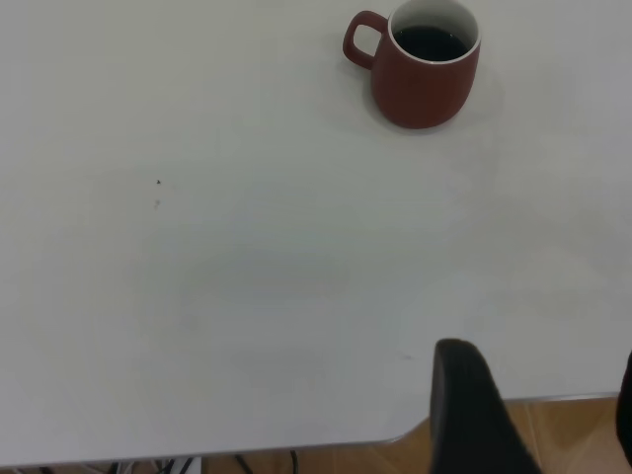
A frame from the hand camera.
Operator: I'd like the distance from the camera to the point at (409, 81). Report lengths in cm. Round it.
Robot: 52 cm.
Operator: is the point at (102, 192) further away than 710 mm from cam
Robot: No.
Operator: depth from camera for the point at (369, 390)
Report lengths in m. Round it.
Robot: 0.47 m.
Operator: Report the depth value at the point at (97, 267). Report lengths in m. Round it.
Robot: 0.50 m.
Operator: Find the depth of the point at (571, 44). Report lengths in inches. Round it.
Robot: 24 in.
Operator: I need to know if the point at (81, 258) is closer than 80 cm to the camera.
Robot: Yes.
